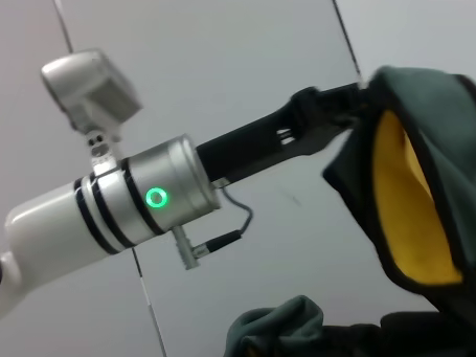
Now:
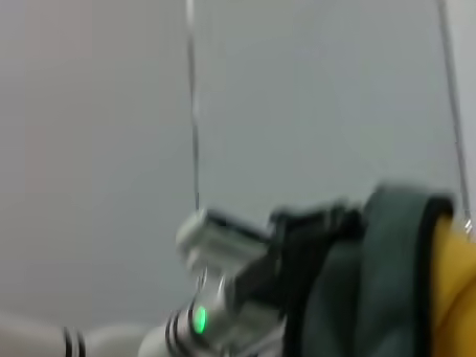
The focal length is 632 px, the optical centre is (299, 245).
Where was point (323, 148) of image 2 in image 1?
[229, 118]
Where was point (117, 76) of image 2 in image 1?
[2, 97]
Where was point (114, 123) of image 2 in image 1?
[11, 144]
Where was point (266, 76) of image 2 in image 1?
[153, 60]
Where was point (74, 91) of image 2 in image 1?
out of view
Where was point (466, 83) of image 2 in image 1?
[351, 21]
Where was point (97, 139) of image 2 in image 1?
out of view
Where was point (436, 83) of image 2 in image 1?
[323, 27]
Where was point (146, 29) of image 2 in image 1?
[19, 41]
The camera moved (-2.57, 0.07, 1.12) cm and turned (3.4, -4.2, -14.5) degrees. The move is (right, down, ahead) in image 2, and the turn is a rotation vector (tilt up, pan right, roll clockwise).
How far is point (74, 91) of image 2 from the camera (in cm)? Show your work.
Match in image 1: out of view, so can't triangulate
Depth ≈ 83.7 cm
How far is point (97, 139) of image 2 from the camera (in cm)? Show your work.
Match in image 1: out of view, so can't triangulate
Depth ≈ 83.1 cm
